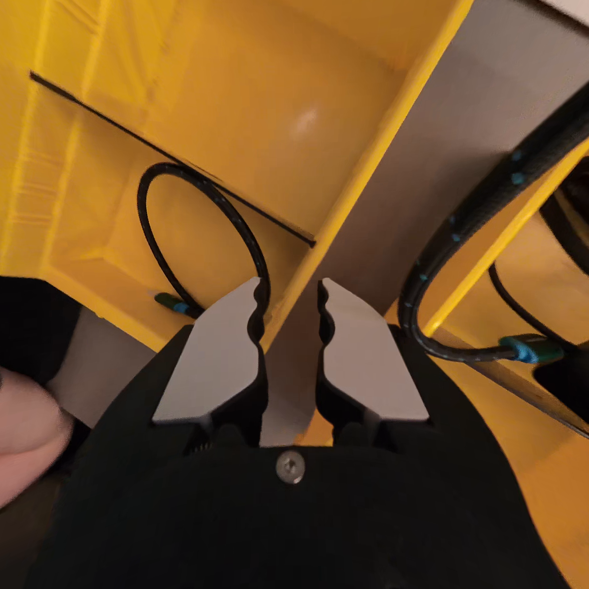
Question: Find which of the surface at 339,319 and the surface at 16,264 lies farther from the camera.
Answer: Probably the surface at 16,264.

Question: What's nearer the camera in this picture, the surface at 439,380 or the surface at 244,495?
Answer: That would be the surface at 244,495.

Question: How far back from the lens is the surface at 298,179, in inches?
Answer: 8.2 in or so.

Question: Find out if the surface at 125,82 is farther than 20 in from the camera
(yes/no)
Answer: No.

Question: what is distance between the surface at 244,495 and the surface at 439,380
In inches, please.
Answer: I get 2.4 in.

Question: Estimate the distance from the camera to the surface at 346,363. In inches, please.
Answer: Close to 3.1 in.

